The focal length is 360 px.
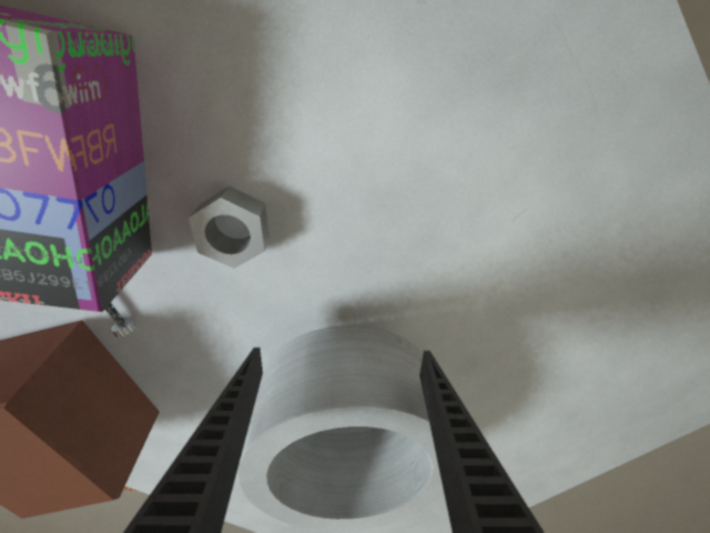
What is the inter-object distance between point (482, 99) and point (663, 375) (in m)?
0.205

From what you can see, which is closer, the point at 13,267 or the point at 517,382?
the point at 13,267

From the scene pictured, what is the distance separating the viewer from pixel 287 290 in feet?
0.550

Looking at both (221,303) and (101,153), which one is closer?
(101,153)

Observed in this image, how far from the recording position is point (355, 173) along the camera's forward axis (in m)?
0.141

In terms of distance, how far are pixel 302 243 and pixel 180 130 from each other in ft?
0.202

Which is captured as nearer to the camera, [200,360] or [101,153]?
[101,153]

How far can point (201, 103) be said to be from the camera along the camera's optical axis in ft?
0.411

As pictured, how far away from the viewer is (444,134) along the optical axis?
0.135 metres

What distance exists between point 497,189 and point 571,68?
0.153ft

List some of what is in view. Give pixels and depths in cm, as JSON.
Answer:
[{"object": "block", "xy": [67, 421], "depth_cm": 14.9}, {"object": "bolt", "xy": [121, 322], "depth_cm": 16.5}, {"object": "nut", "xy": [222, 242], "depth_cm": 14.6}]

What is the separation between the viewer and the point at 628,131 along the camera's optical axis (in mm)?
139

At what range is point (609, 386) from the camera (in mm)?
217

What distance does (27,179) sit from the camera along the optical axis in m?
0.095

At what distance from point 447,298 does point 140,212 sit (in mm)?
137

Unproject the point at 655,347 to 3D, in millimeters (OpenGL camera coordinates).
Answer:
(167, -45, -202)

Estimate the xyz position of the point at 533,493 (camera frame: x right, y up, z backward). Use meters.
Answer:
(0.137, -0.175, -0.279)

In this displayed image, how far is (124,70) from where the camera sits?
0.111 m
